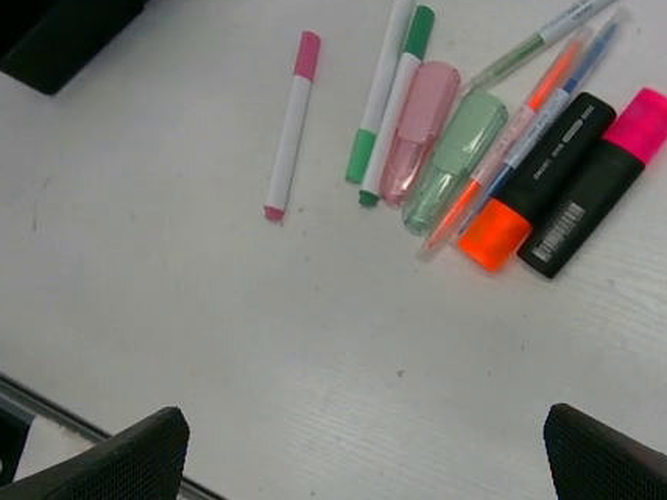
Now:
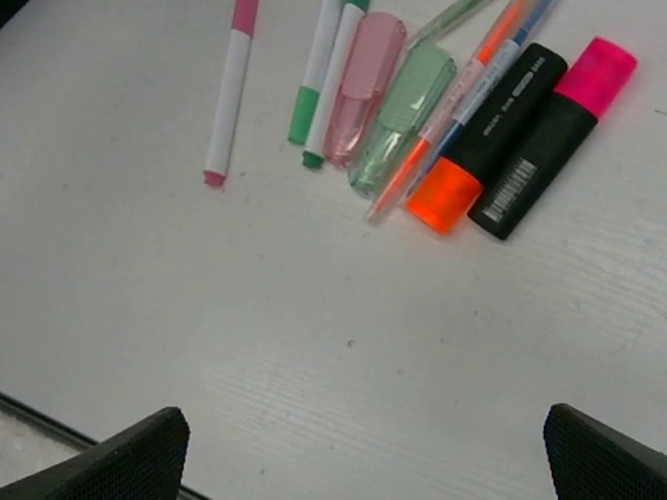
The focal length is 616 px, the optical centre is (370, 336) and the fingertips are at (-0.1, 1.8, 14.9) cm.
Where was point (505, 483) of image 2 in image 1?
out of view
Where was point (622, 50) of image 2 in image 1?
out of view
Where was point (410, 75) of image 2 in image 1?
[463, 120]
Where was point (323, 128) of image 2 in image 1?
[379, 168]
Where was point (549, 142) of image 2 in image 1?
[597, 186]
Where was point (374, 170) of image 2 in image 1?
[427, 209]
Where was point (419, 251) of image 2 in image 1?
[469, 287]
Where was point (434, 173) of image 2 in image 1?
[484, 213]
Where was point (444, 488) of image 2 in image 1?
out of view
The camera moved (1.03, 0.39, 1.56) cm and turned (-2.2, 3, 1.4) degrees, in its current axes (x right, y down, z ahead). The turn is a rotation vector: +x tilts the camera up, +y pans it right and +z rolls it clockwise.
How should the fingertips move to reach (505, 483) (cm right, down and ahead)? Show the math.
Match in image 1: out of view, so can't triangulate
Depth ≈ 30.5 cm
Right of the camera = (x − centre x) × depth ÷ focal length = (505 − 370) × 30.5 ÷ 616 = 6.7 cm
Down from the camera = (y − centre y) × depth ÷ focal length = (483 − 336) × 30.5 ÷ 616 = 7.3 cm
Offset = (right, down, depth) − fingertips = (6.7, 7.3, 30.5) − (-0.1, 1.8, 14.9) = (6.8, 5.5, 15.6) cm
Between the fingers? no
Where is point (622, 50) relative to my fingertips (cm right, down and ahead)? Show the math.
Match in image 1: out of view, so can't triangulate
Depth ≈ 28.7 cm
Right of the camera ≈ 11.9 cm
Down from the camera ≈ -13.5 cm
Offset = (right, down, depth) − fingertips = (11.9, -13.5, 28.7) − (-0.1, 1.8, 14.9) = (12.0, -15.3, 13.8) cm
Between the fingers? no
